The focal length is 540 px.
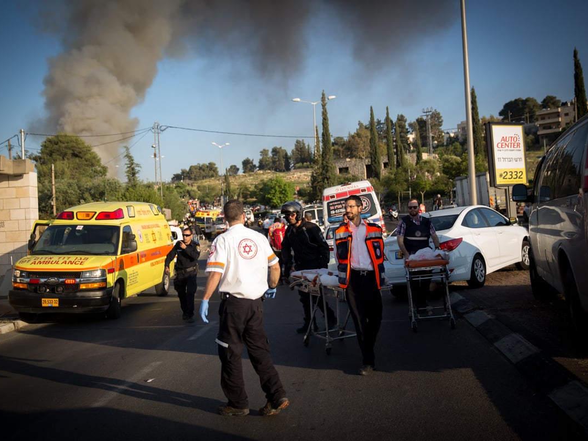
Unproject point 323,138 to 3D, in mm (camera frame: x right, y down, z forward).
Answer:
(3308, -9333, 61406)

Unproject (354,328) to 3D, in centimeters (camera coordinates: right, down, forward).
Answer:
(98, 175, 882)

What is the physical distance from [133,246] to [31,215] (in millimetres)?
6359

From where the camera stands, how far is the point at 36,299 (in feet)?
33.1

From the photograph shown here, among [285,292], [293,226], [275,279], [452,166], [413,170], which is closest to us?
[275,279]

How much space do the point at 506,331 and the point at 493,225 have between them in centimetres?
529

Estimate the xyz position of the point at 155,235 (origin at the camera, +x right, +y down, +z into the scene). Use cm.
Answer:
(-363, 38, 1417)

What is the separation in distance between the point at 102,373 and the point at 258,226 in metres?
60.3

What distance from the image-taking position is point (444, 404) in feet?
16.0

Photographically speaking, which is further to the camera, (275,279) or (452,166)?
(452,166)

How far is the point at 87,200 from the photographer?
47.1 metres

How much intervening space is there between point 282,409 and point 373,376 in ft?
4.39

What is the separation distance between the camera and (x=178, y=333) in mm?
9038

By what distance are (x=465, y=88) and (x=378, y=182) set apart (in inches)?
2253

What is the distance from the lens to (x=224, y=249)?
16.7ft

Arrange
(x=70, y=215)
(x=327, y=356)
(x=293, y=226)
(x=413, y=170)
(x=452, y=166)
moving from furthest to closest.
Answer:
1. (x=413, y=170)
2. (x=452, y=166)
3. (x=70, y=215)
4. (x=293, y=226)
5. (x=327, y=356)

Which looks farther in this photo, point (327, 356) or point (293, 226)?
point (293, 226)

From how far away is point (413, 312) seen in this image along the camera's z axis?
806 centimetres

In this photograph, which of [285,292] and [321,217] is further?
[321,217]

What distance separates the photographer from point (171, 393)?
560 cm

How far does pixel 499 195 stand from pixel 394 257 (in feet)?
110

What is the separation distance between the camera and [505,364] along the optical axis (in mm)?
6064

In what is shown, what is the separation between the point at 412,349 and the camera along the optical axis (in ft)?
23.0
